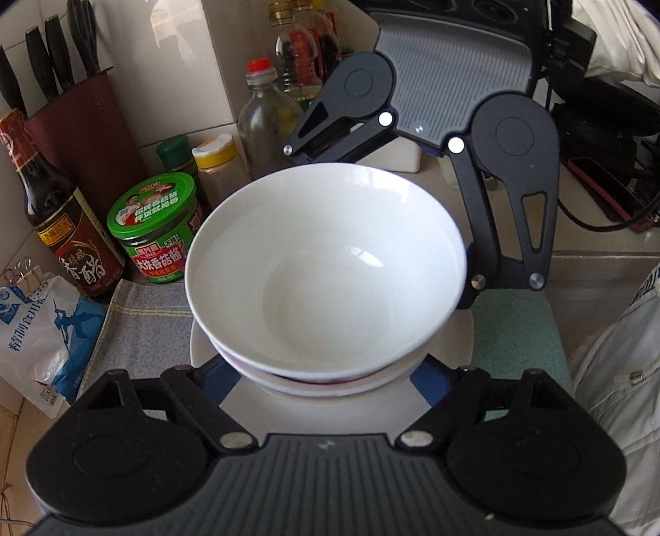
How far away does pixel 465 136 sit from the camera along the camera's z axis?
4.43 inches

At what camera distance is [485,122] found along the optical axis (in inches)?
4.09

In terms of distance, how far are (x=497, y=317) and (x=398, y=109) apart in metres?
0.166

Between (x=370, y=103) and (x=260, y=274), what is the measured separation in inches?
3.88

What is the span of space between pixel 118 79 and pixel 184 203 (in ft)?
0.697

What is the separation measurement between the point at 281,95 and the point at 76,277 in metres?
0.278

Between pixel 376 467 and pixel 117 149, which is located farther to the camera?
pixel 117 149

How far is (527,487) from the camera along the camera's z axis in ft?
0.128

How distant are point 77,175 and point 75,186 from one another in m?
0.021

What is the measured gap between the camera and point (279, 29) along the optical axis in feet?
0.933

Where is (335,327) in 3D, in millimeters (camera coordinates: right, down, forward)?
(2, 21, 129)

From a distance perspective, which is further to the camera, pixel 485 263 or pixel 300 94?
pixel 300 94

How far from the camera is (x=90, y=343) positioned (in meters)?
0.224

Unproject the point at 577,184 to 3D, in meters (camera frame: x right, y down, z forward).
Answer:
(0.360, -0.135, 0.327)

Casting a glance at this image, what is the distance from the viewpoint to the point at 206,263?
11.3cm

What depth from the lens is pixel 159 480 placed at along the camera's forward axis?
0.044 metres

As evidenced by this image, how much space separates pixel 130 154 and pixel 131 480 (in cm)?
37.5

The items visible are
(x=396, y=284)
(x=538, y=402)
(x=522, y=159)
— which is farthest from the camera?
(x=396, y=284)

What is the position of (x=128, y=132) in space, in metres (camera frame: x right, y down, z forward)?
(-0.247, -0.176, 0.287)

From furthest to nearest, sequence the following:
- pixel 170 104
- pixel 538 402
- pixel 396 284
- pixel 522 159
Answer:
1. pixel 170 104
2. pixel 396 284
3. pixel 522 159
4. pixel 538 402

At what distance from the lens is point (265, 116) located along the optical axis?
248 mm

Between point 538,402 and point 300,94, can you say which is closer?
point 538,402

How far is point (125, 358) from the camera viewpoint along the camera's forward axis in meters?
0.229
